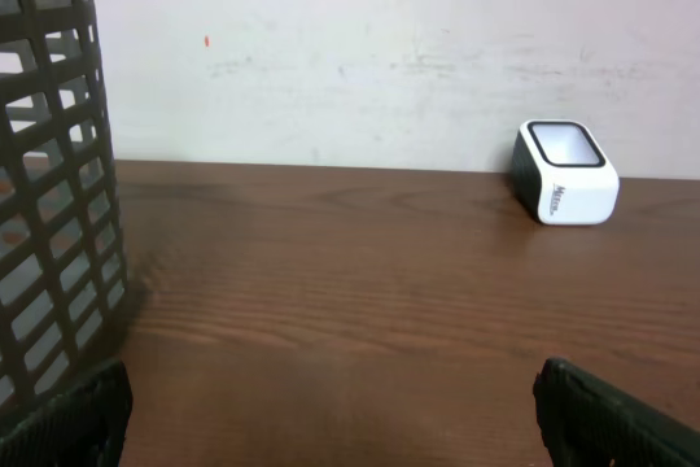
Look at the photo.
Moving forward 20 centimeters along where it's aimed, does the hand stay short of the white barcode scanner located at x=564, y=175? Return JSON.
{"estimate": true}
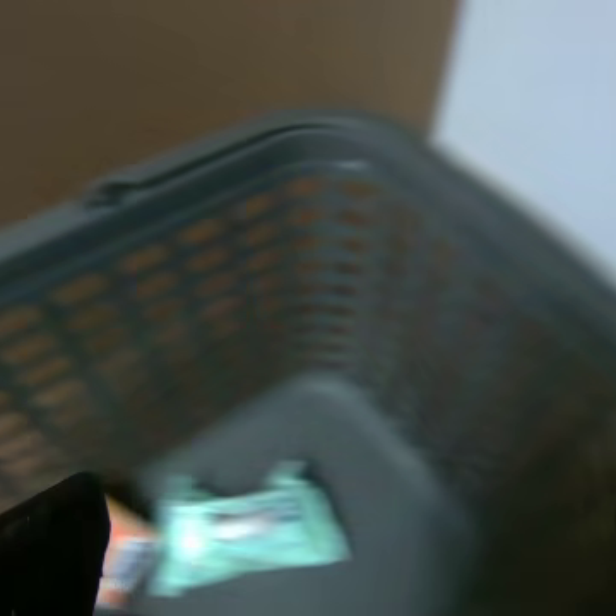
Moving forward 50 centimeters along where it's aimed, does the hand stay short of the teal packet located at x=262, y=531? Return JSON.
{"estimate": false}
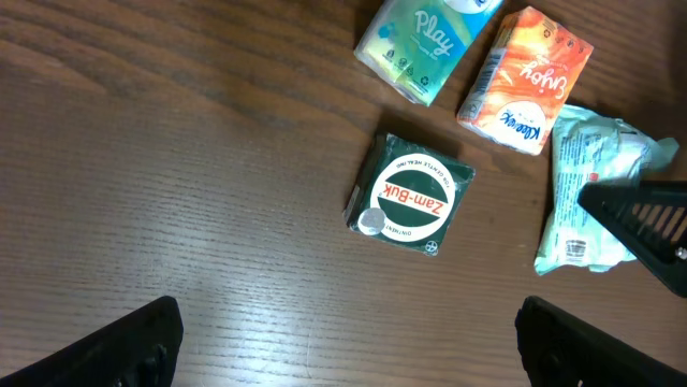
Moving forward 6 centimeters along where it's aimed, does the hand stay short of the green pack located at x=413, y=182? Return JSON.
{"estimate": true}
